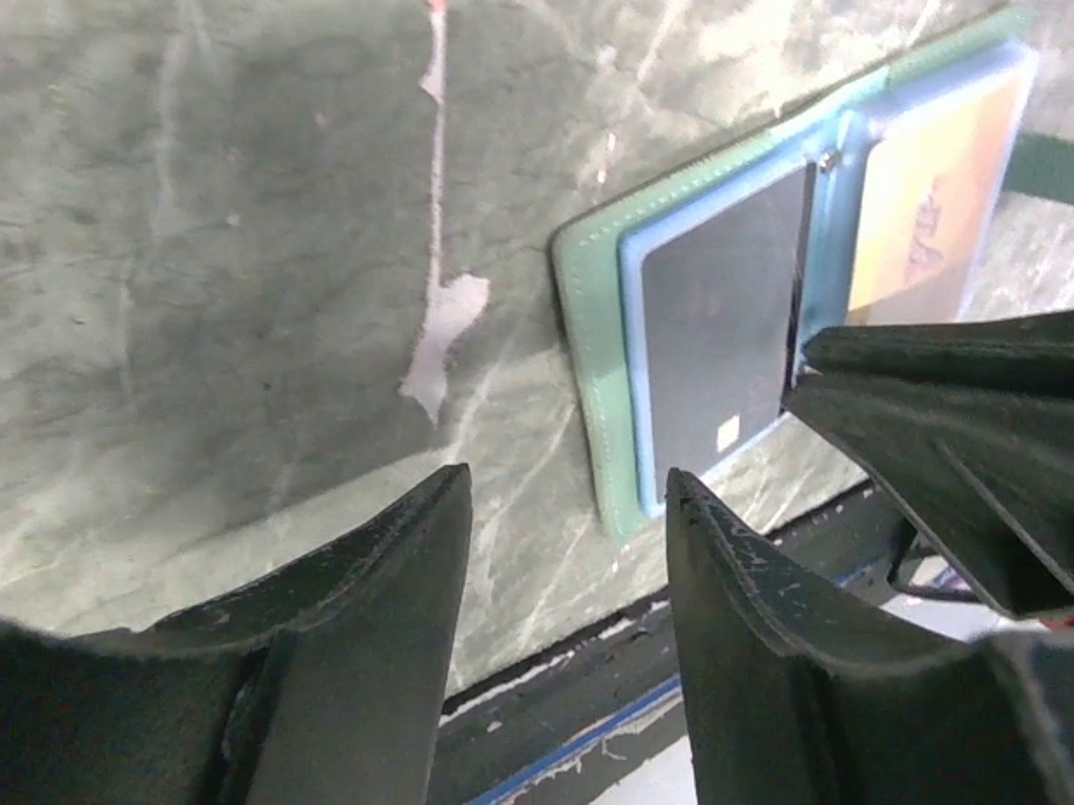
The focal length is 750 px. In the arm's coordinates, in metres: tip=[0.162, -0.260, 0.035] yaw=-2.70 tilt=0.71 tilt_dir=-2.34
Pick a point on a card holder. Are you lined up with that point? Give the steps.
Card holder: at (642, 236)
Going straight down, the gripper lands at: (493, 414)
Error right in the picture ≈ 0.035 m
Error up in the picture ≈ 0.036 m
Picture right, in the arm's axes = (cos(yaw), sin(yaw)) = (cos(-2.70), sin(-2.70)) = (-0.904, -0.427)
Picture up, in the arm's axes = (-sin(yaw), cos(yaw)) = (0.427, -0.904)
Move = error right × picture right + error up × picture up = 0.035 × (-0.904, -0.427) + 0.036 × (0.427, -0.904) = (-0.016, -0.047) m
Goal = tip + move = (0.162, -0.260) + (-0.016, -0.047) = (0.146, -0.307) m
Length of the move = √((-0.016)² + (-0.047)²) = 0.050 m
Lined up (within 0.02 m)? 0.050 ≥ 0.02, so no
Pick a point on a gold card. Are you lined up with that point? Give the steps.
Gold card: at (932, 167)
Going straight down, the gripper lands at: (493, 414)
Error right in the picture ≈ 0.120 m
Error up in the picture ≈ 0.035 m
Picture right, in the arm's axes = (cos(yaw), sin(yaw)) = (cos(-2.70), sin(-2.70)) = (-0.904, -0.427)
Picture up, in the arm's axes = (-sin(yaw), cos(yaw)) = (0.427, -0.904)
Move = error right × picture right + error up × picture up = 0.120 × (-0.904, -0.427) + 0.035 × (0.427, -0.904) = (-0.094, -0.083) m
Goal = tip + move = (0.162, -0.260) + (-0.094, -0.083) = (0.068, -0.343) m
Length of the move = √((-0.094)² + (-0.083)²) = 0.125 m
Lined up (within 0.02 m)? 0.125 ≥ 0.02, so no
